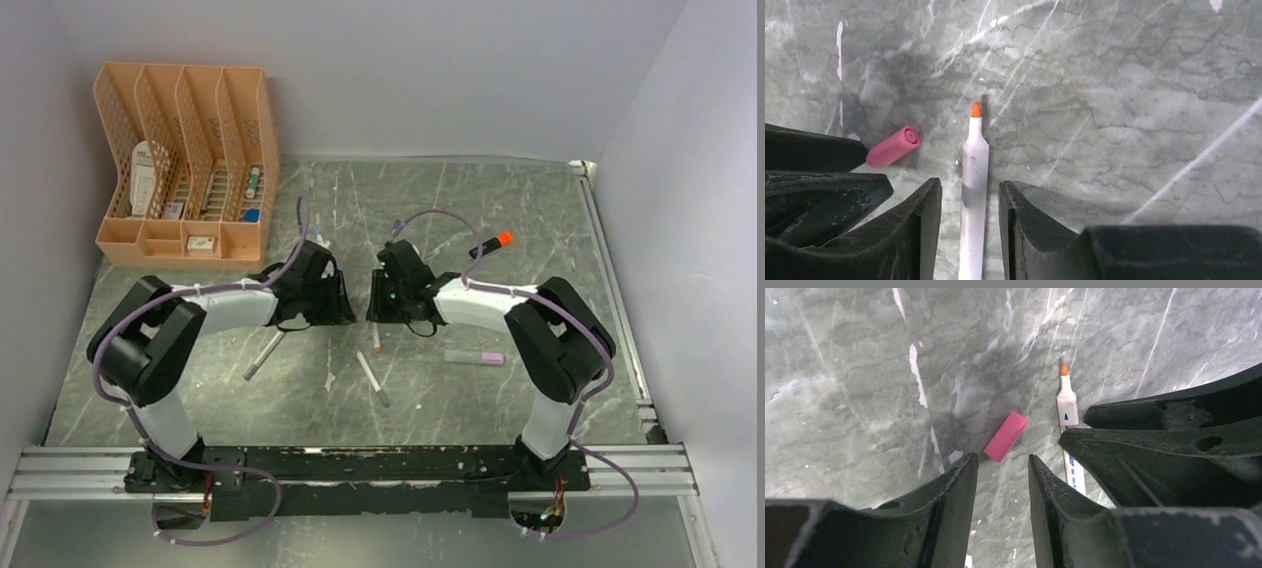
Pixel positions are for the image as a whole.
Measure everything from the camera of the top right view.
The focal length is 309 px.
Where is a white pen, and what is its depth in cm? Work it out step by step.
Location: (974, 194)
Edge pixels: (962, 200), (986, 201)
Size in the image = √((986 − 962)² + (201 − 200)²) = 24 px
Real size ≈ 1.2 cm
Depth = focal length × real size ÷ size in the image = 309 × 1.2 ÷ 24 = 15.5 cm
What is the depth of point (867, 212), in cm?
14.9
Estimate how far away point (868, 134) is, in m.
0.18
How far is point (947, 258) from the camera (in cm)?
18.3
